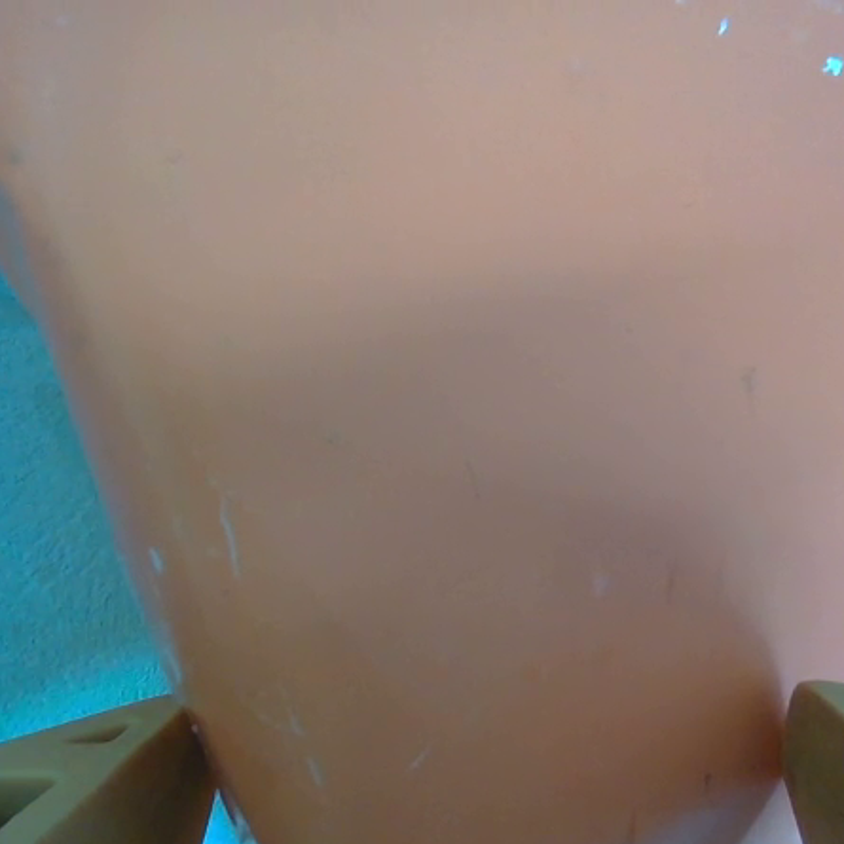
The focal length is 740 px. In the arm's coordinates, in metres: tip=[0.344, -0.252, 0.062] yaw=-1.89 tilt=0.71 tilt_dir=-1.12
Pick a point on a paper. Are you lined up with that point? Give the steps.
Paper: pixel (513, 418)
Where the gripper would land if lowered vertically: (491, 720)
Gap right in the image ≈ 0.001 m
Gap up in the image ≈ 0.038 m
Image right, in the arm's axes = (cos(yaw), sin(yaw)) = (cos(-1.89), sin(-1.89)) = (-0.314, -0.949)
Image up, in the arm's axes = (-sin(yaw), cos(yaw)) = (0.949, -0.314)
Move = gap right × image right + gap up × image up = 0.001 × (-0.314, -0.949) + 0.038 × (0.949, -0.314) = (0.036, -0.013) m
Target = tip + move = (0.344, -0.252) + (0.036, -0.013) = (0.380, -0.265) m
Length of the move = √(0.036² + (-0.013)²) = 0.038 m
Lined up (within 0.02 m)? 0.038 ≥ 0.02, so no
